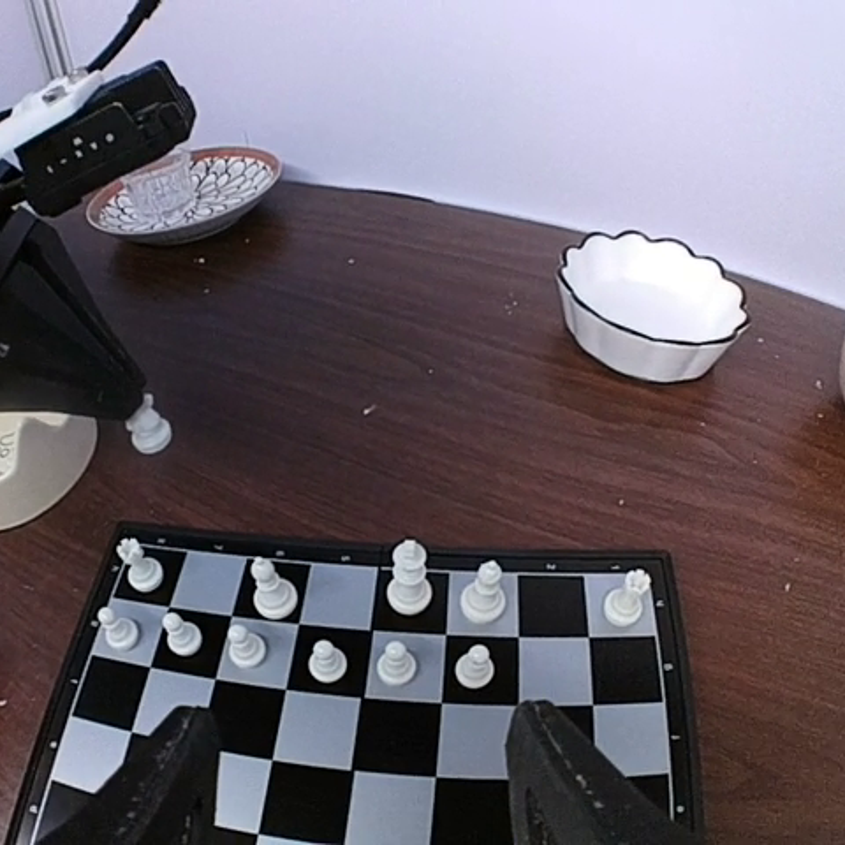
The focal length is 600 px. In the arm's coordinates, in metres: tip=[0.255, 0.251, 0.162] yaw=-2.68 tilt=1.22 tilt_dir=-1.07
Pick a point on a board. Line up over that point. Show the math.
Board: at (367, 761)
Where the gripper would land: (401, 829)
Gap right in the image ≈ -0.013 m
Gap up in the image ≈ 0.029 m
Image right, in the arm's axes = (cos(yaw), sin(yaw)) = (cos(-2.68), sin(-2.68)) = (-0.895, -0.445)
Image up, in the arm's axes = (-sin(yaw), cos(yaw)) = (0.445, -0.895)
Move = gap right × image right + gap up × image up = -0.013 × (-0.895, -0.445) + 0.029 × (0.445, -0.895) = (0.025, -0.020) m
Goal = tip + move = (0.255, 0.251) + (0.025, -0.020) = (0.280, 0.231) m
Length of the move = √(0.025² + (-0.020)²) = 0.032 m
Lined up already (within 0.02 m)? 0.032 ≥ 0.02, so no
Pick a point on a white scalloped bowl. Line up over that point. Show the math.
White scalloped bowl: at (652, 308)
Where the gripper would land: (401, 829)
Gap right in the image ≈ 0.208 m
Gap up in the image ≈ 0.320 m
Image right, in the arm's axes = (cos(yaw), sin(yaw)) = (cos(-2.68), sin(-2.68)) = (-0.895, -0.445)
Image up, in the arm's axes = (-sin(yaw), cos(yaw)) = (0.445, -0.895)
Move = gap right × image right + gap up × image up = 0.208 × (-0.895, -0.445) + 0.320 × (0.445, -0.895) = (-0.044, -0.379) m
Goal = tip + move = (0.255, 0.251) + (-0.044, -0.379) = (0.211, -0.128) m
Length of the move = √((-0.044)² + (-0.379)²) = 0.382 m
Lined up already (within 0.02 m)? 0.382 ≥ 0.02, so no
